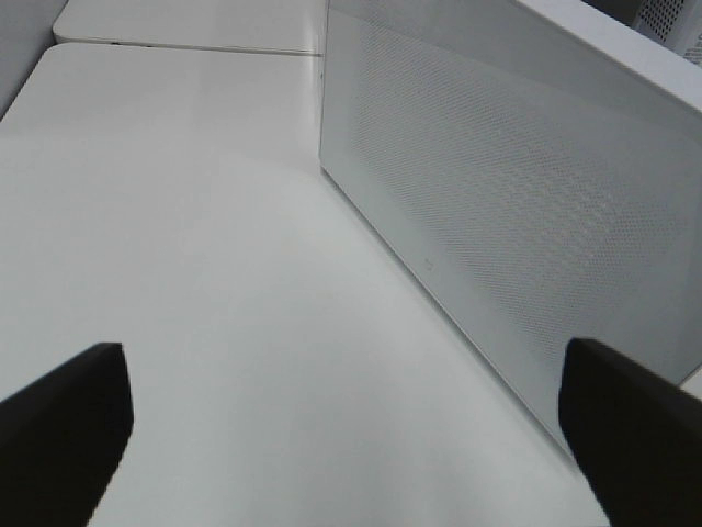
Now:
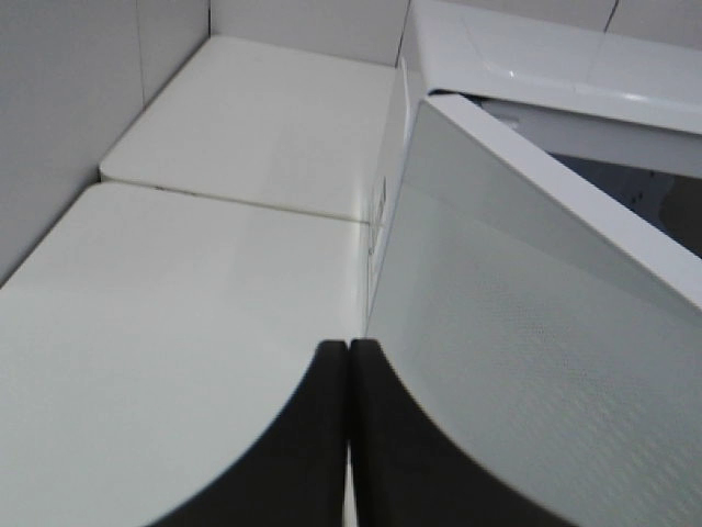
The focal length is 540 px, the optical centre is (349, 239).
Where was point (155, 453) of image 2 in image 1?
[155, 248]
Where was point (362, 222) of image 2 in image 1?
[315, 55]
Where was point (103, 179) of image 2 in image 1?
[59, 41]
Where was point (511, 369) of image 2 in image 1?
[426, 118]
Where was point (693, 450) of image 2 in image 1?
[542, 127]
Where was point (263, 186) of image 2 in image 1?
[215, 31]
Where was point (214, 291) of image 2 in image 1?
[183, 126]
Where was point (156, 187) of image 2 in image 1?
[111, 42]
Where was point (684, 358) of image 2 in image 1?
[531, 55]
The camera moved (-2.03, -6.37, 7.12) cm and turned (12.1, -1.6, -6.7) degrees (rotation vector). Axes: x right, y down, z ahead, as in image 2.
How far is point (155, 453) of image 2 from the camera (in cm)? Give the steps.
Match in image 1: (155, 248)
Lens distortion: small
Without the rotation = (155, 248) rotated by (-12.1, 1.6, 6.7) degrees = (161, 341)
Parallax in y = 341 - 453 = -112 px
Pixels from centre = 341 - 239 = 102 px
Depth = (focal length * move down - pixels from centre * move ahead) / parallax = (540 * (-6.37) - 102 * 7.12) / (-112) = (-3439.8 - 726.24) / (-112) = -4166.04 / (-112) = 37.2 cm
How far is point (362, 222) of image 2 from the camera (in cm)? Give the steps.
Match in image 1: (315, 55)
Lens distortion: small
Without the rotation = (315, 55) rotated by (-12.1, 1.6, 6.7) degrees = (346, 174)
Parallax in y = 174 - 222 = -48 px
Pixels from centre = 174 - 239 = -65 px
Depth = (focal length * move down - pixels from centre * move ahead) / parallax = (540 * (-6.37) - (-65) * 7.12) / (-48) = (-3439.8 - (-462.8)) / (-48) = -2977 / (-48) = 62.0 cm
